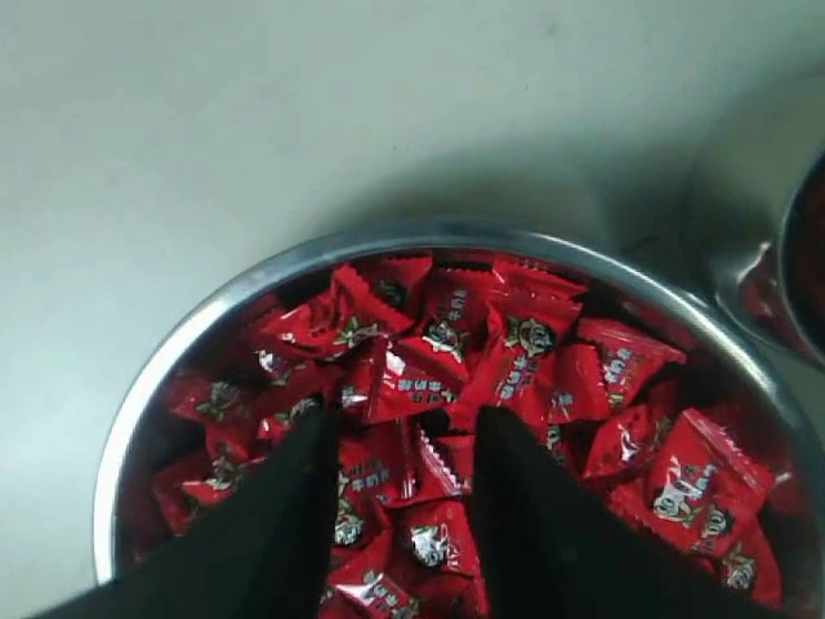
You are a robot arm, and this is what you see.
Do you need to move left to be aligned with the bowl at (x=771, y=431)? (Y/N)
N

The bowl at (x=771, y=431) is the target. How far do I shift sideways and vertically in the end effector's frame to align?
0.102 m to the right, 0.030 m down

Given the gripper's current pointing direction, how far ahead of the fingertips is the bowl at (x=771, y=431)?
roughly 0.052 m

